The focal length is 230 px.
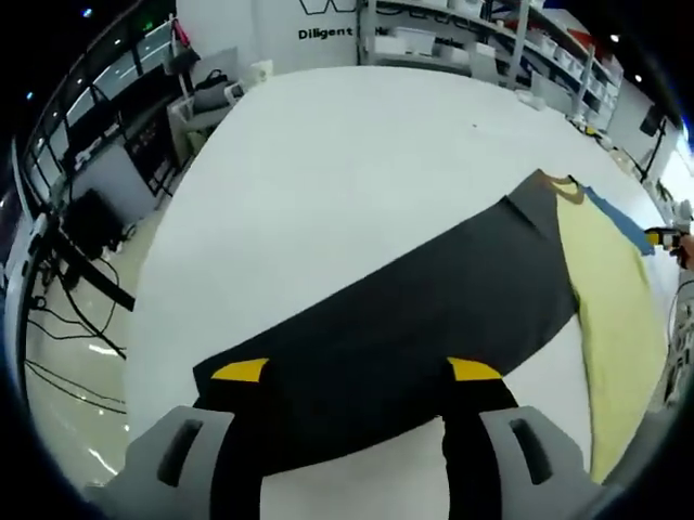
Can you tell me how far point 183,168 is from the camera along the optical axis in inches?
63.29

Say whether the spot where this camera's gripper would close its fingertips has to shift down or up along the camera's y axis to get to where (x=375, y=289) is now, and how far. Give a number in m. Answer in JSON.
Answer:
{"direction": "up", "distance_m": 0.029}

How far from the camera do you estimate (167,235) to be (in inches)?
7.87

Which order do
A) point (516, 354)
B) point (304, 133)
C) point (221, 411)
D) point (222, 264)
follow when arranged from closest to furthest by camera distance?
1. point (221, 411)
2. point (516, 354)
3. point (222, 264)
4. point (304, 133)

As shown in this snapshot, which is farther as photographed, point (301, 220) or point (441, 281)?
point (301, 220)

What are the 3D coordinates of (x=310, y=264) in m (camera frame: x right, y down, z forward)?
(-0.032, 0.004, 0.176)

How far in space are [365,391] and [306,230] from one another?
5.35 inches

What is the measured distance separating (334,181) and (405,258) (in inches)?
4.46

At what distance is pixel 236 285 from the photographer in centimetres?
16.6

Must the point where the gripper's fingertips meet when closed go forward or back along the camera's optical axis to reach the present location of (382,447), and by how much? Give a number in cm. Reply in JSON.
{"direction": "back", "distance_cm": 2.0}

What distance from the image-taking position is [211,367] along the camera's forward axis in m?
0.129

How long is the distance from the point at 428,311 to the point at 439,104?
0.456 meters

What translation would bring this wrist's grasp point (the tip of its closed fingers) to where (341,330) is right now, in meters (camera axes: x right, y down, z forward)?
(-0.004, -0.004, 0.022)

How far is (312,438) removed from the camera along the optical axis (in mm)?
105

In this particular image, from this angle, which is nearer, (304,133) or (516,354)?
(516,354)

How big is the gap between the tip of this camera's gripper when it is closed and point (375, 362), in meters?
0.022

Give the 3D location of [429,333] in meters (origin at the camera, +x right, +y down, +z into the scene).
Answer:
(0.053, 0.049, 0.143)

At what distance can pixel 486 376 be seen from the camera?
0.085 meters

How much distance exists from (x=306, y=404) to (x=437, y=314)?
105 mm

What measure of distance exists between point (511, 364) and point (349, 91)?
556mm

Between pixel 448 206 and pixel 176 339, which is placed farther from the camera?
pixel 448 206

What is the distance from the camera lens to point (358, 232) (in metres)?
0.192

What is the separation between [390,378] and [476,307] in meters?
0.083

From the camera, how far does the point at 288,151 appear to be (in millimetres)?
269

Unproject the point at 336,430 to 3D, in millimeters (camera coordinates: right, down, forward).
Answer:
(-9, 103, 111)

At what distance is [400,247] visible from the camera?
0.183 metres

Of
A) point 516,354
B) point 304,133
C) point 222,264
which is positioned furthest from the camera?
point 304,133
